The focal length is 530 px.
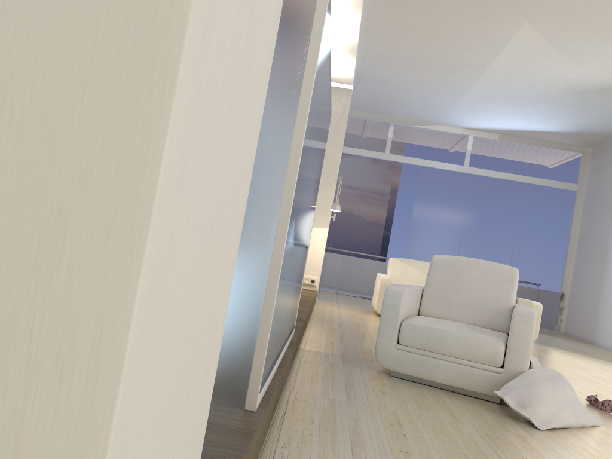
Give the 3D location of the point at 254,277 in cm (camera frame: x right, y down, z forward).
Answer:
(-16, 15, 170)

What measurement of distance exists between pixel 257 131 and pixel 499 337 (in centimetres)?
292

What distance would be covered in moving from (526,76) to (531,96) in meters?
0.82

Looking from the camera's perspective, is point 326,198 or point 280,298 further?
point 326,198

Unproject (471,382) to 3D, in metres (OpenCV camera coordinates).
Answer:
(1.00, 0.92, 3.18)

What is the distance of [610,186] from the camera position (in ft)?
30.1

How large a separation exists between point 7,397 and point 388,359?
319 centimetres

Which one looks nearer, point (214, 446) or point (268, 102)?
point (214, 446)

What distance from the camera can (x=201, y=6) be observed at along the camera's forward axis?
0.39m

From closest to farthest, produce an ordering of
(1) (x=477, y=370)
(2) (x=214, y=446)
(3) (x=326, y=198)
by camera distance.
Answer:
1. (2) (x=214, y=446)
2. (1) (x=477, y=370)
3. (3) (x=326, y=198)

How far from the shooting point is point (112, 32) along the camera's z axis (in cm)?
37

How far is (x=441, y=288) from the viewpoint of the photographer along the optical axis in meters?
3.87

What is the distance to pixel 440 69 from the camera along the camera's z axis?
7529 millimetres

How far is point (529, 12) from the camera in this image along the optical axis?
220 inches

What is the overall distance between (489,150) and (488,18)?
5758 millimetres

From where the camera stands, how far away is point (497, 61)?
6.95m

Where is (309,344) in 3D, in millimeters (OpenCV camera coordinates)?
(30, 878, 4047)

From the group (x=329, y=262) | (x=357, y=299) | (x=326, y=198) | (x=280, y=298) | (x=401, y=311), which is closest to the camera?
(x=280, y=298)

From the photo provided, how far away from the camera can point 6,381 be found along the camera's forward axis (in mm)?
365

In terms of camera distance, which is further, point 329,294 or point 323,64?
point 329,294

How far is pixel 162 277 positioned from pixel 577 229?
434 inches

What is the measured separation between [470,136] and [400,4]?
16.2 feet

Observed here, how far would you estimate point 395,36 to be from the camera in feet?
22.0
